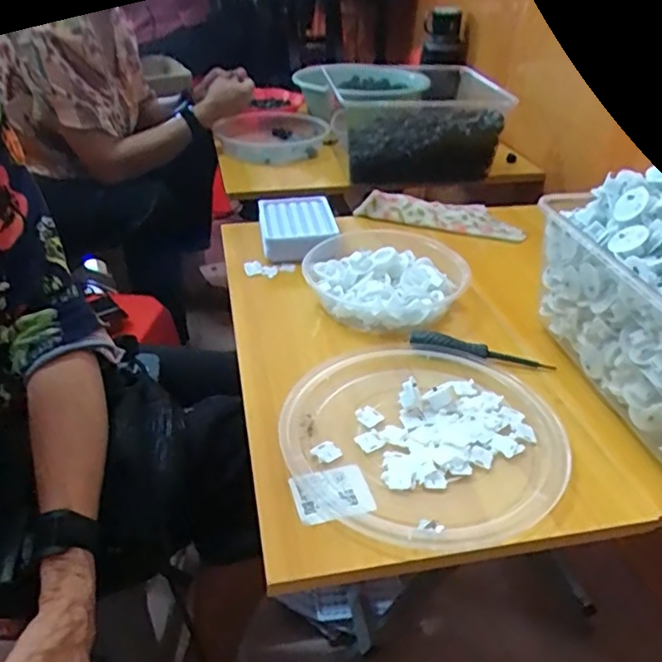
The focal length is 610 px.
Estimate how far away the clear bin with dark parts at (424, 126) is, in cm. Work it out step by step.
Edges: (332, 114), (514, 107)
Physical size across the view ≈ 35.9 cm
Size in pixels = √((514 − 332)² + (114 − 107)²) = 182 px
Depth = focal length × physical size ÷ size in pixels = 610 × 35.9 ÷ 182 = 120.3 cm
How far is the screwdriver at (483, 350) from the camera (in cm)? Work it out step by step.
Edges: (409, 338), (554, 366)
Physical size across the view ≈ 15.2 cm
Size in pixels = √((554 − 409)² + (366 − 338)²) = 148 px
Depth = focal length × physical size ÷ size in pixels = 610 × 15.2 ÷ 148 = 62.6 cm
